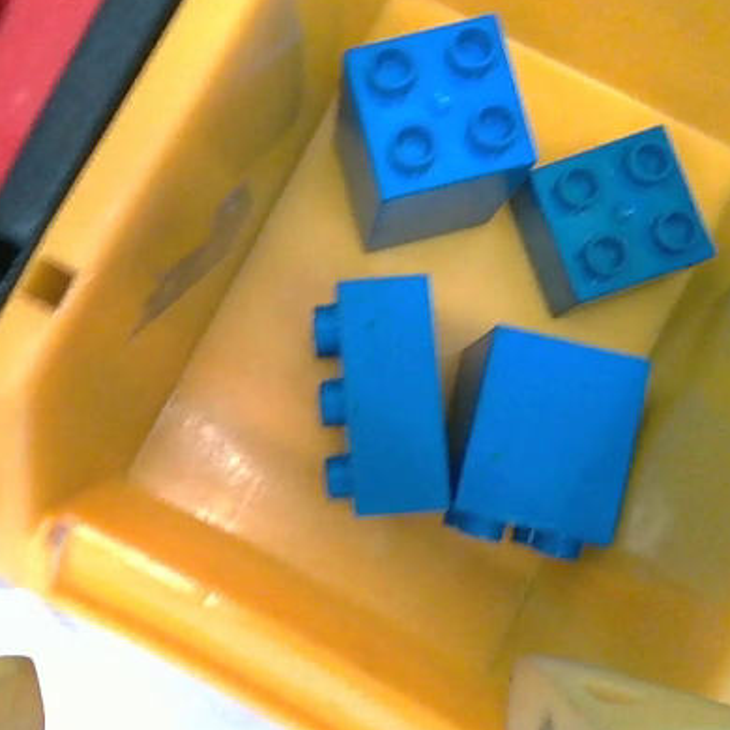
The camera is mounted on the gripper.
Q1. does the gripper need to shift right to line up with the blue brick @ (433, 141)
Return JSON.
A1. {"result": true}

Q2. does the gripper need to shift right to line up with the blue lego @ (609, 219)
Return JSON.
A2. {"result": true}

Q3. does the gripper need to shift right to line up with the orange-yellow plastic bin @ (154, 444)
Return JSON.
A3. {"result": false}

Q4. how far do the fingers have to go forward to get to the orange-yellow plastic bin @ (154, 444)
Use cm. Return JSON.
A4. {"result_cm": 9.0}

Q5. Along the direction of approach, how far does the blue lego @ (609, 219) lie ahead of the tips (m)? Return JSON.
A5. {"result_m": 0.095}

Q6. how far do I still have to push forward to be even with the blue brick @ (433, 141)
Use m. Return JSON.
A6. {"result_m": 0.081}

